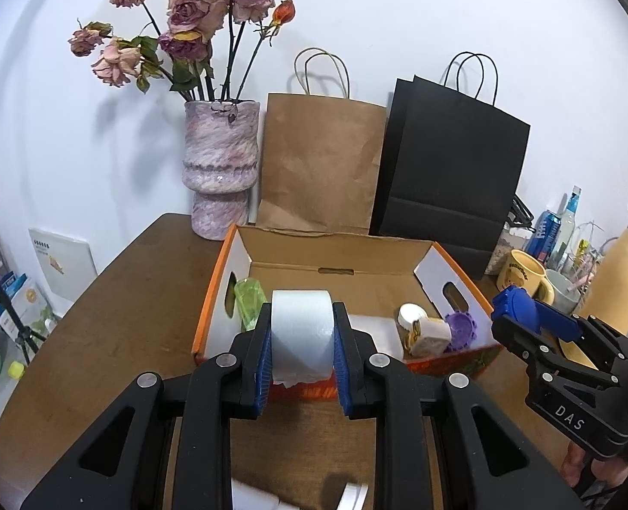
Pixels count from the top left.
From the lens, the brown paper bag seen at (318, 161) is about 41.1 centimeters away.
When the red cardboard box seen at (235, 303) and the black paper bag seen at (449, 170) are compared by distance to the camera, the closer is the red cardboard box.
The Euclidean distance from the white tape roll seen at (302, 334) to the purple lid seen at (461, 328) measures 27.2 centimeters.
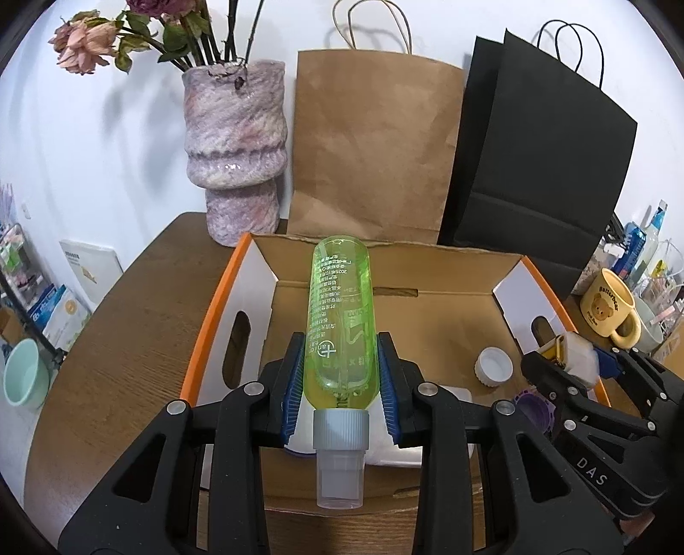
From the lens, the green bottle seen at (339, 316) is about 10.5 centimeters away.
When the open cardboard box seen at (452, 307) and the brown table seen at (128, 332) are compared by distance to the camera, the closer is the brown table.
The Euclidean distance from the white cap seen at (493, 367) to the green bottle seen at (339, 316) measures 19.1 centimeters.
